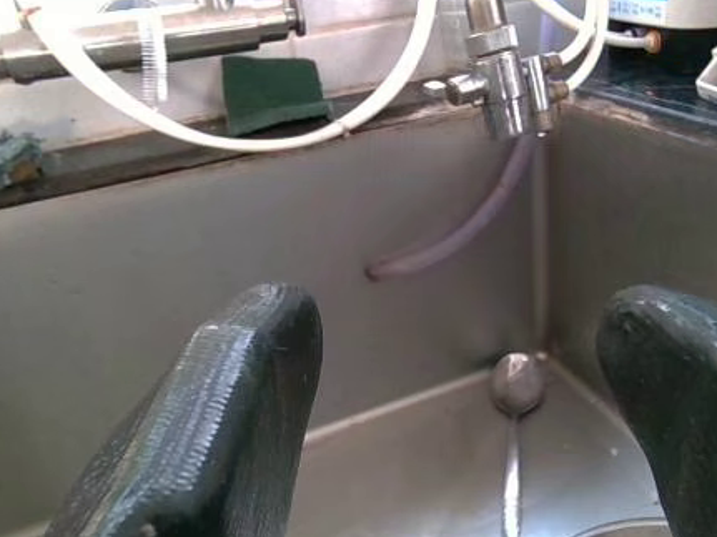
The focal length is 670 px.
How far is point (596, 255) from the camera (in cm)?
44.1
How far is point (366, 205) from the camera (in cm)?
43.2
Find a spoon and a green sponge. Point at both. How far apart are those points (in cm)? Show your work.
Spoon: at (519, 374), depth ≈ 49.7 cm
Green sponge: at (268, 93), depth ≈ 42.5 cm
Offset in the image plane ≈ 25.7 cm
Depth offset = 49.7 − 42.5 = 7.2 cm
Total distance = √(offset in the image plane² + depth offset²) = √(25.7² + 7.2²) = 26.7 cm
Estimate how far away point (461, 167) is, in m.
0.450
